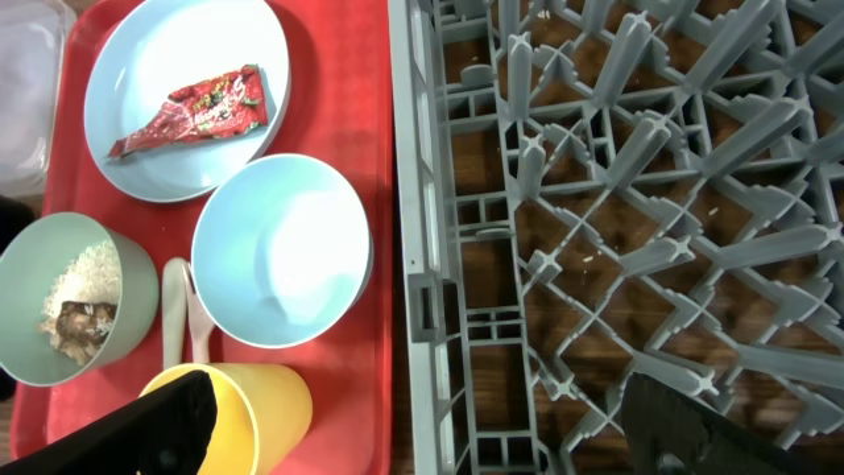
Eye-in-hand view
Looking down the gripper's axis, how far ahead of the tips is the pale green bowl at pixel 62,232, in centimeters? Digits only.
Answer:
21.5
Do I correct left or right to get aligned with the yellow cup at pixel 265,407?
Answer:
left
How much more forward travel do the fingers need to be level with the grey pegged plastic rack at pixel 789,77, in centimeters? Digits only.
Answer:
18.8
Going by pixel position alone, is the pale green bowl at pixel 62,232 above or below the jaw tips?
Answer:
Above
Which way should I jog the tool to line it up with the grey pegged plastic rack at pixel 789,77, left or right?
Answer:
right
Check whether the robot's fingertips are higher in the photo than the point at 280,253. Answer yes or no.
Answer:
No
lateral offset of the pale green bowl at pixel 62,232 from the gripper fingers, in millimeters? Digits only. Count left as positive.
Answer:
267
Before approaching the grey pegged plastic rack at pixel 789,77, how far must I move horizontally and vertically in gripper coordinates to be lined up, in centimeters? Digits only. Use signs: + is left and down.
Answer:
(-21.1, -5.3)
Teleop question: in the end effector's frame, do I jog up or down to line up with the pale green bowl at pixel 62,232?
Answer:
down
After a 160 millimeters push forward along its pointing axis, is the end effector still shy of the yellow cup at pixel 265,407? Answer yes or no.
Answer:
No
